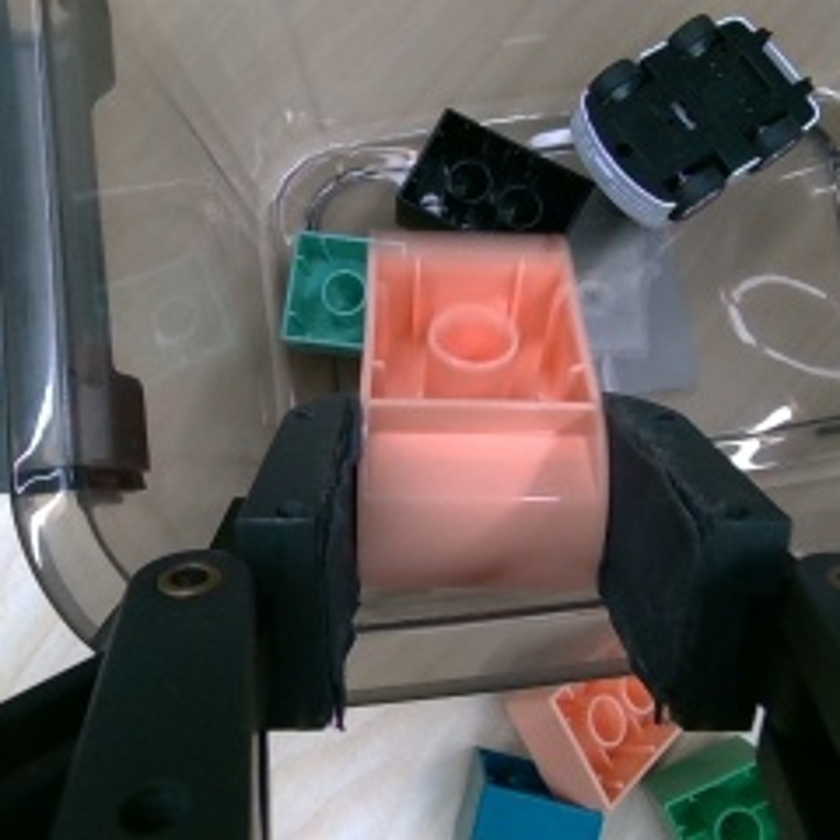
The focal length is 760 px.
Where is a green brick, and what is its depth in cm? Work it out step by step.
Location: (327, 288)
Edge pixels: (320, 348), (332, 236)
Size in the image = √((332 − 320)² + (348 − 236)²) = 113 px
True size ≈ 3.2 cm
Distance from the camera = focal length × true size ÷ size in the image = 760 × 3.2 ÷ 113 = 21.5 cm
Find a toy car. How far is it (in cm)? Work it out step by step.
Location: (701, 117)
Edge pixels: (648, 51), (732, 176)
Size in the image = √((732 − 648)² + (176 − 51)²) = 151 px
True size ≈ 4.1 cm
Distance from the camera = focal length × true size ÷ size in the image = 760 × 4.1 ÷ 151 = 20.6 cm
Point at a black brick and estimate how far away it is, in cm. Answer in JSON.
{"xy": [495, 180], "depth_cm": 21.7}
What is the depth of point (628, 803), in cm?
22.1
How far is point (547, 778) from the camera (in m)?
0.202
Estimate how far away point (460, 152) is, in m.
0.218
